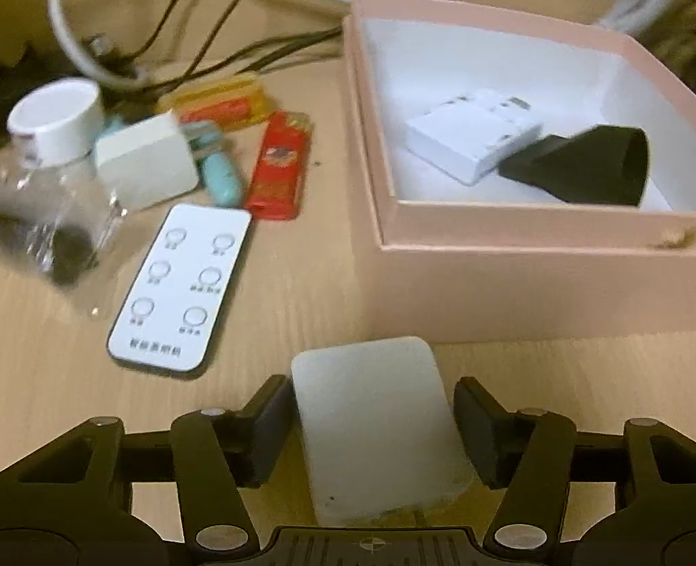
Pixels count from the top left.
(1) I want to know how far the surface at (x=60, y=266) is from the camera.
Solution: 0.186 m.
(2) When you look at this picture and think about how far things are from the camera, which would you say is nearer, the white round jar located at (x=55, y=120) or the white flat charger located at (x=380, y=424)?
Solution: The white flat charger.
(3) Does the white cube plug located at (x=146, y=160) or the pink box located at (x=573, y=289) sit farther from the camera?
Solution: The white cube plug.
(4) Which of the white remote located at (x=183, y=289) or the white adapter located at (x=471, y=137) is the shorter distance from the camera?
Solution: The white remote.
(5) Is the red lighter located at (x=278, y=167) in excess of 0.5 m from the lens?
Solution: No.
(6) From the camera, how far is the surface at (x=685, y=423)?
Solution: 0.175 m.
